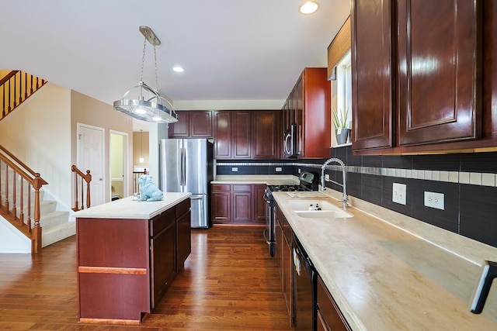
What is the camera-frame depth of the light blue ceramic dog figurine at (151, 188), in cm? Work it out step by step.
Opposite edges: (149, 175), (149, 201)
Actual size parallel to the image plane ≈ 27.3 cm
Apparent size = 201 - 175 = 26 px
Focal length ≈ 220 px
Distance from the camera = focal length * actual size / apparent size = 220 * 27.3 / 26 = 231.0 cm
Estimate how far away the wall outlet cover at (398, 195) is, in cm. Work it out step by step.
Opposite edges: (399, 183), (399, 204)
Actual size parallel to the image plane ≈ 12.9 cm
Apparent size = 204 - 183 = 21 px
Distance from the camera = focal length * actual size / apparent size = 220 * 12.9 / 21 = 135.1 cm
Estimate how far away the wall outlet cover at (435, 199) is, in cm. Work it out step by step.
Opposite edges: (423, 200), (444, 200)
Actual size parallel to the image plane ≈ 10.3 cm
Apparent size = 444 - 423 = 21 px
Distance from the camera = focal length * actual size / apparent size = 220 * 10.3 / 21 = 107.9 cm
